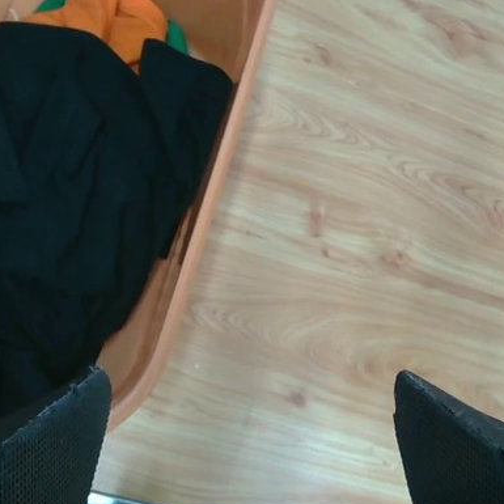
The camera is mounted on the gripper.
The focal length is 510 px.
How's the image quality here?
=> It's evenly lit but a bit soft, with little detail in the black fabric.
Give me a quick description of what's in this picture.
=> An orange-brown bin holding black, orange and green fabric sits on a light wood-grain surface, with two dark gripper fingers at the bottom corners.
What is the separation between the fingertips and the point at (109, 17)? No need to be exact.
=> 38 centimetres
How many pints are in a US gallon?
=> There are 8 US pints in a US gallon.
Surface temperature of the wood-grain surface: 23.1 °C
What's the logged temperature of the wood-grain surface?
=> It's logged at 23.1 °C.
